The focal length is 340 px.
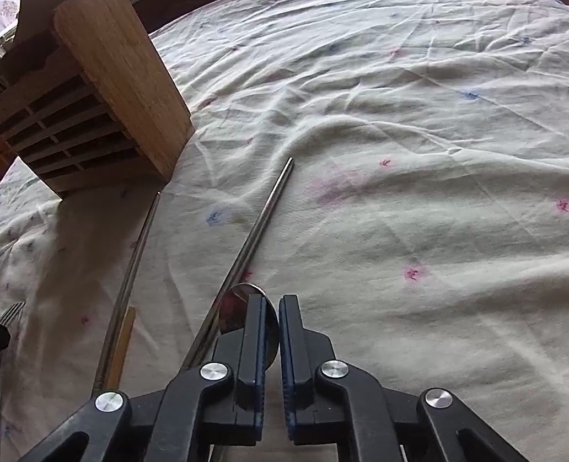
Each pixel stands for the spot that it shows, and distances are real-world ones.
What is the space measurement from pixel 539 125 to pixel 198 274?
205 millimetres

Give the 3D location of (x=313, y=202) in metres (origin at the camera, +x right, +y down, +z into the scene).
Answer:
(0.015, -0.014, 0.169)

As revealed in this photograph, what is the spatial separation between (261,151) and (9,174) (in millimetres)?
447

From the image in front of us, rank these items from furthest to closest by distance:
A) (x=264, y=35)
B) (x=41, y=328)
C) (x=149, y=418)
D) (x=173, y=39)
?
(x=173, y=39), (x=264, y=35), (x=41, y=328), (x=149, y=418)

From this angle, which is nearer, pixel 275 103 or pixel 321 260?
pixel 321 260

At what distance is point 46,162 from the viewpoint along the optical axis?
227mm

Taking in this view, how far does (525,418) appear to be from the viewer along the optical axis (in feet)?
0.269

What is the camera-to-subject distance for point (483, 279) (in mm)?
117

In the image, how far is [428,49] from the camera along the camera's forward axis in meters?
0.217

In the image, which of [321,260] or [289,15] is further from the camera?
[289,15]

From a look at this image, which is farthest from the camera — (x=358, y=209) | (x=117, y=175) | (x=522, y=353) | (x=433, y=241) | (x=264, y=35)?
(x=264, y=35)

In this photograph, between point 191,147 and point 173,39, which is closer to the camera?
point 191,147

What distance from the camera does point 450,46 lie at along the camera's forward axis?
0.693 feet

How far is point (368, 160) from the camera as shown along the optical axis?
17.2cm

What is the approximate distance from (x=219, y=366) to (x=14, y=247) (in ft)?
0.974

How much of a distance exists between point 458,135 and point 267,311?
0.444 feet

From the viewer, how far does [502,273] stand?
0.115m

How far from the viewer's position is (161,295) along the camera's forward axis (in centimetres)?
16.5

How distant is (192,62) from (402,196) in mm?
299

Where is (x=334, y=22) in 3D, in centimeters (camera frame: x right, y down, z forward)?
(5.2, -20.7, 29.1)

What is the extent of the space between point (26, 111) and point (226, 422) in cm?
23.8

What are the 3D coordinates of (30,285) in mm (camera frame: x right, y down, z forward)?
(-198, 45, 210)

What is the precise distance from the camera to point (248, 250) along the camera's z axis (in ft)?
0.541
